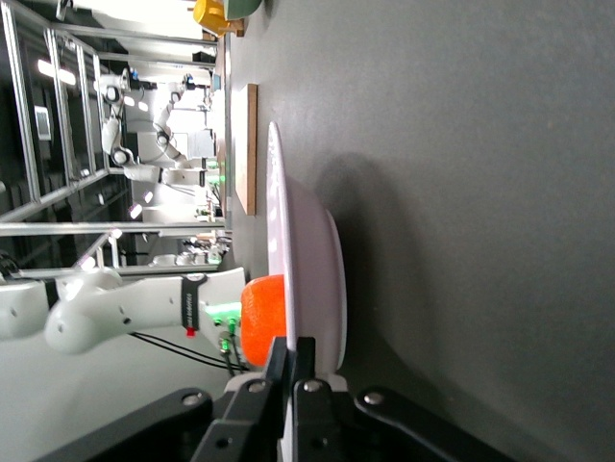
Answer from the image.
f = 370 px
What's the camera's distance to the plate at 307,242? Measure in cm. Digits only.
17.7
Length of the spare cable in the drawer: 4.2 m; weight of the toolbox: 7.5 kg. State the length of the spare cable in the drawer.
The spare cable in the drawer is 4.2 m long.
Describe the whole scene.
The view is turned on its side and shows a dark grey tabletop with a pale pinkish dish, an orange fruit and a wooden block on it. Black gripper jaws reach in at the edge of the dish. Behind the table are white robot arms, metal framing and bright lights in what looks like a lab or workshop.
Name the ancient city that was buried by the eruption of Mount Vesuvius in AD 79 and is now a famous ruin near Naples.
Pompeii
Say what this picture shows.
A black gripper reaches toward a pale pinkish dish with an orange fruit at it on a dark grey table, with white robot arms in the background.
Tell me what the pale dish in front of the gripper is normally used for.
It is normally used for holding or serving food.
